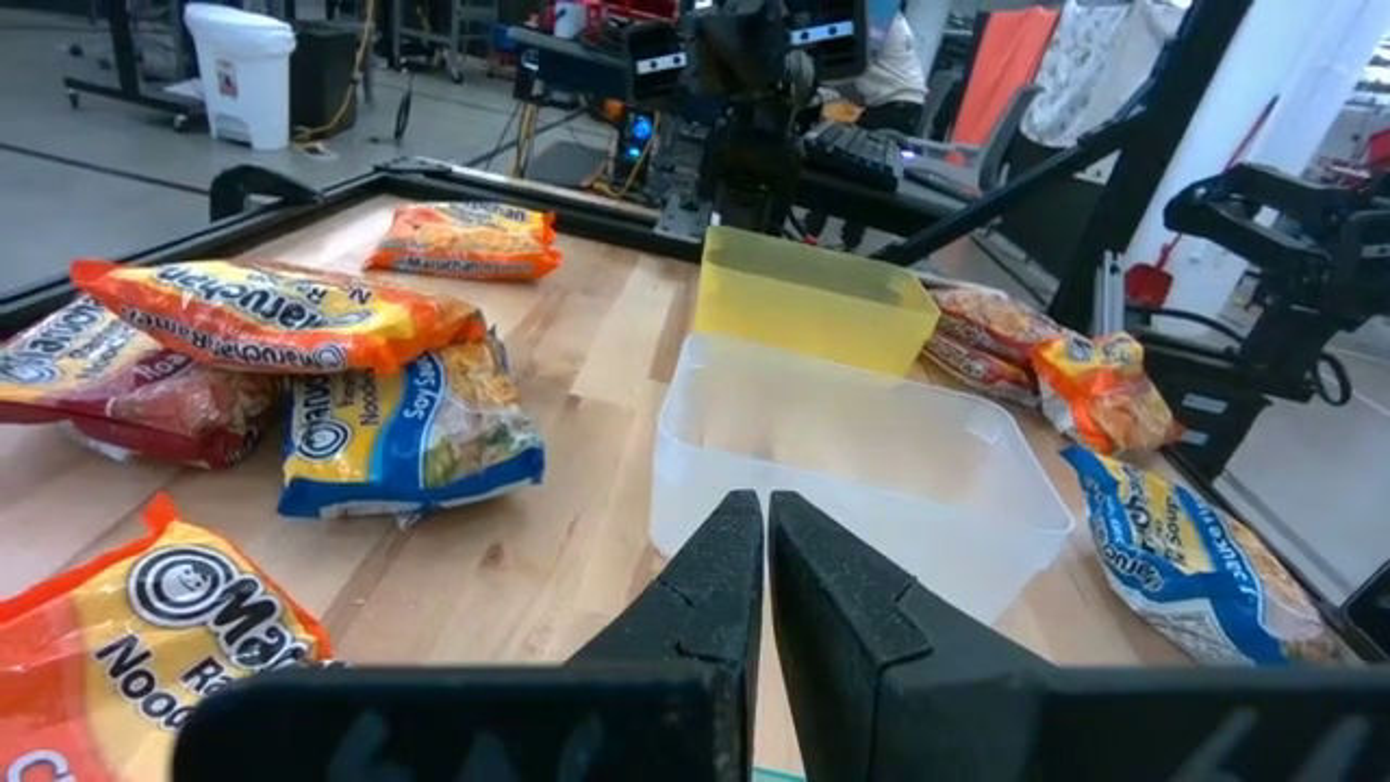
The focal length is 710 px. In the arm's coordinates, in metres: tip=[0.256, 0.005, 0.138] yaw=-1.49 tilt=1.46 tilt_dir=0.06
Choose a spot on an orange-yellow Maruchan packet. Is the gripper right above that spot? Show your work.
Orange-yellow Maruchan packet: at (161, 620)
Where the gripper would land: below the image
Offset right in the image ≈ -0.131 m
Offset up in the image ≈ 0.043 m
Image right, in the arm's axes = (cos(yaw), sin(yaw)) = (cos(-1.49), sin(-1.49)) = (0.081, -0.997)
Image up, in the arm's axes = (-sin(yaw), cos(yaw)) = (0.997, 0.081)
Move = offset right × image right + offset up × image up = -0.131 × (0.081, -0.997) + 0.043 × (0.997, 0.081) = (0.032, 0.134) m
Goal = tip + move = (0.256, 0.005) + (0.032, 0.134) = (0.288, 0.139) m
Length of the move = √(0.032² + 0.134²) = 0.138 m
Lined up (within 0.02 m)? 0.138 ≥ 0.02, so no
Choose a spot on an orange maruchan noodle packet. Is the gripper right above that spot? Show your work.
Orange maruchan noodle packet: at (257, 316)
Where the gripper would land: below the image
Offset right in the image ≈ -0.192 m
Offset up in the image ≈ 0.200 m
Image right, in the arm's axes = (cos(yaw), sin(yaw)) = (cos(-1.49), sin(-1.49)) = (0.081, -0.997)
Image up, in the arm's axes = (-sin(yaw), cos(yaw)) = (0.997, 0.081)
Move = offset right × image right + offset up × image up = -0.192 × (0.081, -0.997) + 0.200 × (0.997, 0.081) = (0.184, 0.208) m
Goal = tip + move = (0.256, 0.005) + (0.184, 0.208) = (0.440, 0.213) m
Length of the move = √(0.184² + 0.208²) = 0.278 m
Lined up (within 0.02 m)? 0.278 ≥ 0.02, so no
